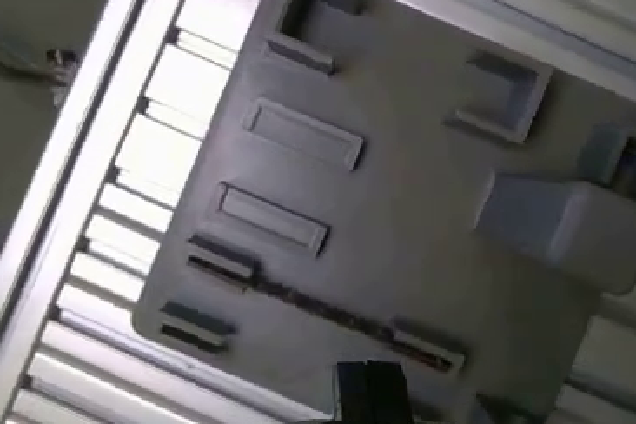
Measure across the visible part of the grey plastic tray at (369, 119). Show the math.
Actual size ≈ 21.5 cm
Edges: (206, 142), (595, 305)
Apparent size = √((595 − 206)² + (305 − 142)²) = 422 px
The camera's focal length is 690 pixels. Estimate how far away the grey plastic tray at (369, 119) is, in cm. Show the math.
Distance from the camera = focal length × actual size / apparent size = 690 × 21.5 / 422 = 35.2 cm
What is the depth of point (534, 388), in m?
0.350
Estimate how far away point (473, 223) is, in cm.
34.7
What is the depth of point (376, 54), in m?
0.346
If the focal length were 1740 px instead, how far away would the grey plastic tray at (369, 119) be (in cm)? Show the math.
Distance from the camera = focal length × actual size / apparent size = 1740 × 21.5 / 422 = 88.6 cm
